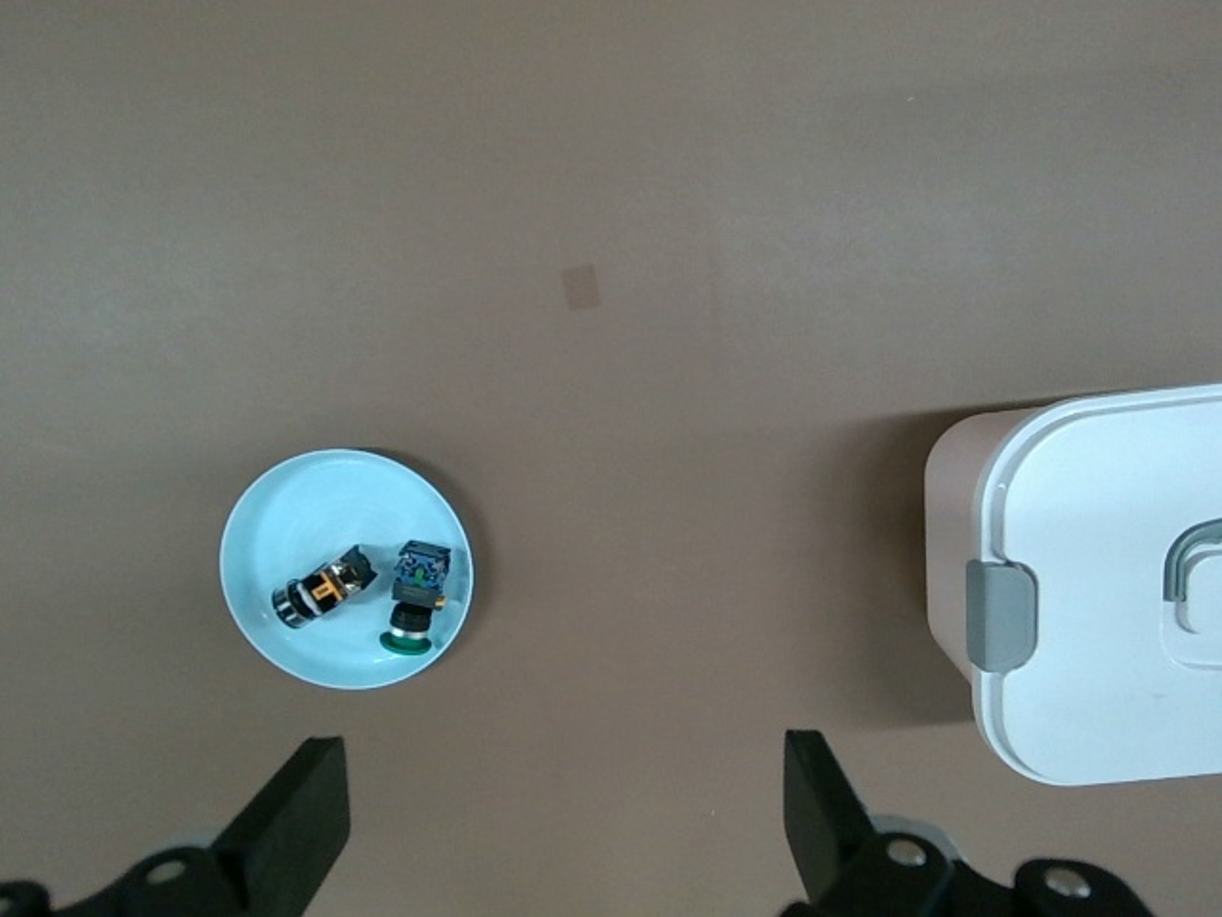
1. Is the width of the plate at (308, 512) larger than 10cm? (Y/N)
Y.
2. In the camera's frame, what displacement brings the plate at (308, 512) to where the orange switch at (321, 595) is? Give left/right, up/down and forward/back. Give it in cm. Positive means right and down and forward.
+1.9, +5.7, -2.4
